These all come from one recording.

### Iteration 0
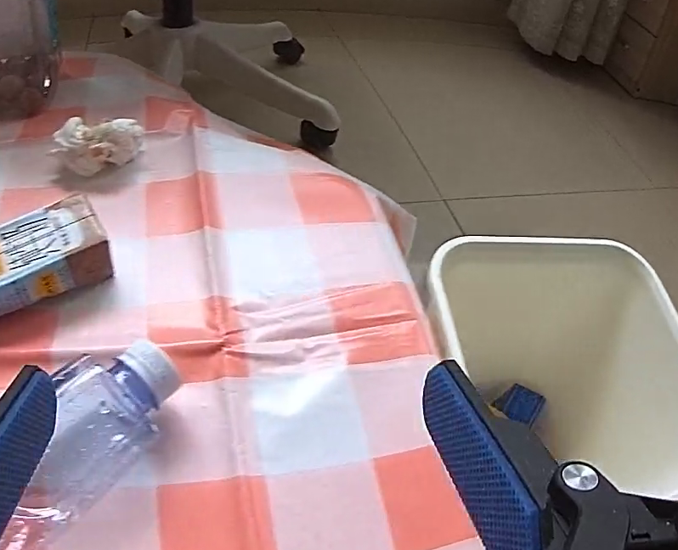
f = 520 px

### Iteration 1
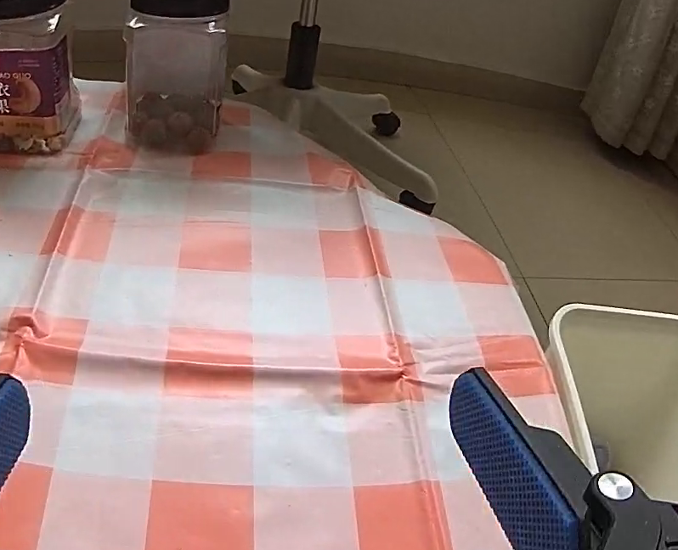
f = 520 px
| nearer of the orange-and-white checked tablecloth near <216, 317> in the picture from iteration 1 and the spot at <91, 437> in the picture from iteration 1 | spot at <91, 437> in the picture from iteration 1 |
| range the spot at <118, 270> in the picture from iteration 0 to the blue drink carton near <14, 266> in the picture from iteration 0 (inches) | 3 |
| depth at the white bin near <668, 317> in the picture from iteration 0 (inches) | 15 |
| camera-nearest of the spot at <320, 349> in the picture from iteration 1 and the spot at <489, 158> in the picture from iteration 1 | spot at <320, 349> in the picture from iteration 1 |
